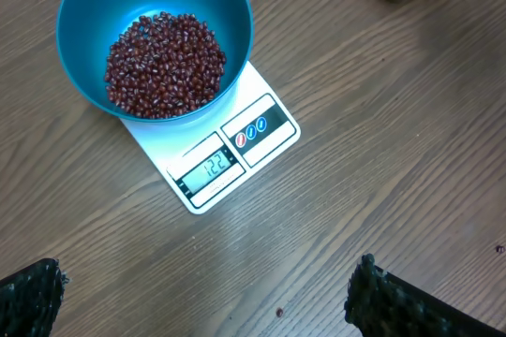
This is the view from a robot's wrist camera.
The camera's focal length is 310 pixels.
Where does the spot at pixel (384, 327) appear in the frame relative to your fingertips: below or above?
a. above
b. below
b
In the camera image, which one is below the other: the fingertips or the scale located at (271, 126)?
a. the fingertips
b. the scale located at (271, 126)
a
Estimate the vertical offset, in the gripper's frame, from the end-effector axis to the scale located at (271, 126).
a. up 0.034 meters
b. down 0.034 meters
b
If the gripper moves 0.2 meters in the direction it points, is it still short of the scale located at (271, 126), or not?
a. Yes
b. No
a
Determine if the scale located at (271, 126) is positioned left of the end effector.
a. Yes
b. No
b
